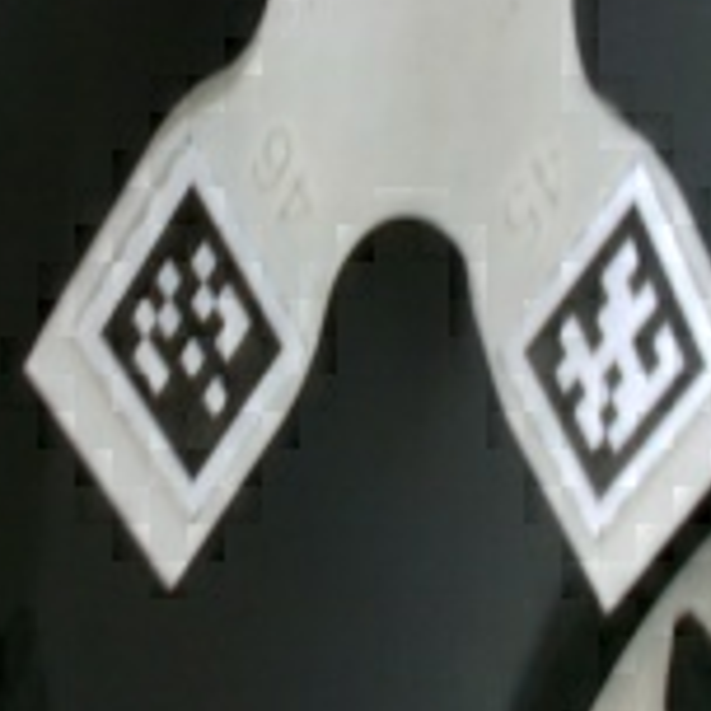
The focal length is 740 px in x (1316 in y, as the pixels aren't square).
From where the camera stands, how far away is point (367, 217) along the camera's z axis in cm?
10.7

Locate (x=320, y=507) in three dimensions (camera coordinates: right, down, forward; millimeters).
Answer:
(-8, 19, 163)

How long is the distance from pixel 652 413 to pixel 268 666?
0.092 m

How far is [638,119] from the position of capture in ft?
0.484

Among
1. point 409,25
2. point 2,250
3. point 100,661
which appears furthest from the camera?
point 100,661

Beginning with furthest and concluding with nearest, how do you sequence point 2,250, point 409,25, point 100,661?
point 100,661 > point 2,250 > point 409,25

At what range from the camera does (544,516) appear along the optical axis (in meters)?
0.167

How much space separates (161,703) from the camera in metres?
0.172

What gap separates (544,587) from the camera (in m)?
0.171

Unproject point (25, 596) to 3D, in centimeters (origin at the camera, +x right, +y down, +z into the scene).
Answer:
(-7.4, 3.0, 16.3)

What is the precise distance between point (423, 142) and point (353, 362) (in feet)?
0.178

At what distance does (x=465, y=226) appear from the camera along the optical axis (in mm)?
109

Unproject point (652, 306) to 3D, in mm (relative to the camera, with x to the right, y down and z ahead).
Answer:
(44, -4, 114)

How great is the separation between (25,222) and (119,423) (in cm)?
4.8

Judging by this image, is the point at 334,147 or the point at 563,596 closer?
the point at 334,147

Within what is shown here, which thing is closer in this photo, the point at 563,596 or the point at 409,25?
the point at 409,25

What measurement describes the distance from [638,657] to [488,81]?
9.9 centimetres

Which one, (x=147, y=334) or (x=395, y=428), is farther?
(x=395, y=428)

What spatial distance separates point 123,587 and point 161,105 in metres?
0.063

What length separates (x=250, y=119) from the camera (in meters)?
0.103

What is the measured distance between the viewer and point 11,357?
0.150 m

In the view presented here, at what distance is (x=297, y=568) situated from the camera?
0.544 ft
